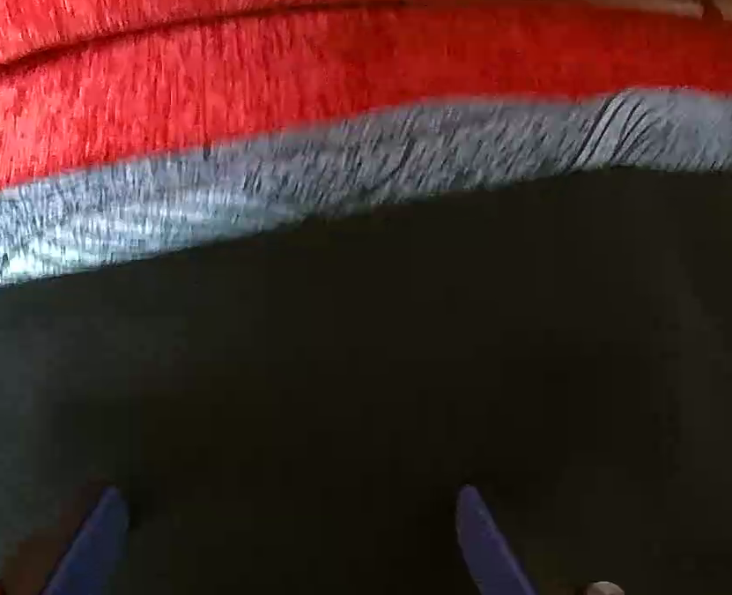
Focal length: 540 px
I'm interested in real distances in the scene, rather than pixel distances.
How far is point (x=546, y=519) away from point (x=290, y=121)?
They're about 0.153 m apart.
Please tell me the depth of point (x=324, y=588) as seen from the camera.
That's 0.123 m.
Range to point (x=574, y=285)?
Estimated at 0.164 m.
